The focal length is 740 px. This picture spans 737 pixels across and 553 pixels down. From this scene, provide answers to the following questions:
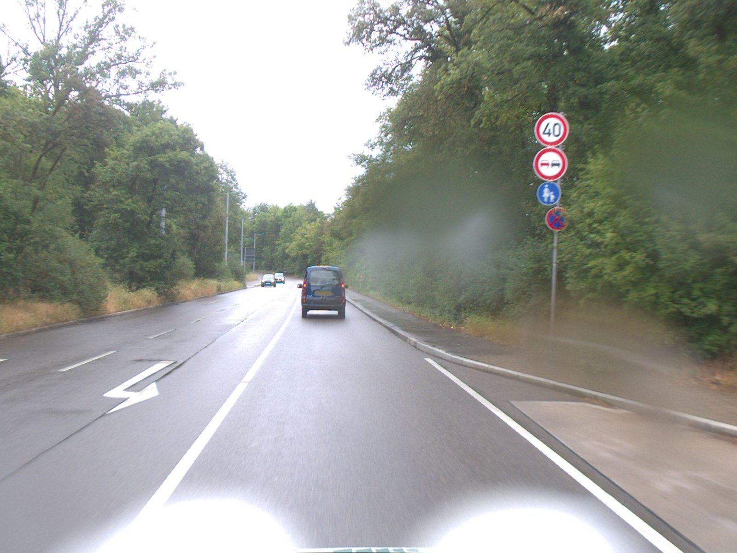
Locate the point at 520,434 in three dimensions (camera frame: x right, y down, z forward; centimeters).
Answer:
(150, 149, 740)

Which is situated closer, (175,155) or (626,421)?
(626,421)

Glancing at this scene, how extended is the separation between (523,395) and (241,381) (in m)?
3.97

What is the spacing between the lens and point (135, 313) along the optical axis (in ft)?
90.6

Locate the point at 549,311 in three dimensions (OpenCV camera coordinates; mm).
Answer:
(3993, 739, 16530)

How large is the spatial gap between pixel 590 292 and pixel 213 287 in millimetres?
42610

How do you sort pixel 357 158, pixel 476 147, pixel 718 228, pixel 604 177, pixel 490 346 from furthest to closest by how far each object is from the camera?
pixel 357 158 > pixel 476 147 > pixel 490 346 > pixel 604 177 > pixel 718 228

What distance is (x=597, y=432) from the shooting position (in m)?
7.56

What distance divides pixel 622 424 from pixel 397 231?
3341cm

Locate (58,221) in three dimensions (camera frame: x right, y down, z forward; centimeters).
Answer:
(-830, -139, 1973)

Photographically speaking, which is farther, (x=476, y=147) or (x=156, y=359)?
(x=476, y=147)

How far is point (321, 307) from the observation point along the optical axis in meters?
26.2

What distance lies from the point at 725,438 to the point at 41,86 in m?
17.8

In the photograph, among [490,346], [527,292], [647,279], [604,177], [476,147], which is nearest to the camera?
[647,279]

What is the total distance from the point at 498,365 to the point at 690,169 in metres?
4.12

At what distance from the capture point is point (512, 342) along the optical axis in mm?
15931

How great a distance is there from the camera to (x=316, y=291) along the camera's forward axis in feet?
86.1

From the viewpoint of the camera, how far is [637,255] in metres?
11.6

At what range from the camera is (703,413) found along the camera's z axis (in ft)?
26.8

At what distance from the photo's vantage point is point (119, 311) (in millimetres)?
26862

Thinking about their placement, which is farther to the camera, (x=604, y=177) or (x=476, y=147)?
(x=476, y=147)

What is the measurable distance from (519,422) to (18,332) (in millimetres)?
13761

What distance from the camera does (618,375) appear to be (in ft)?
36.5
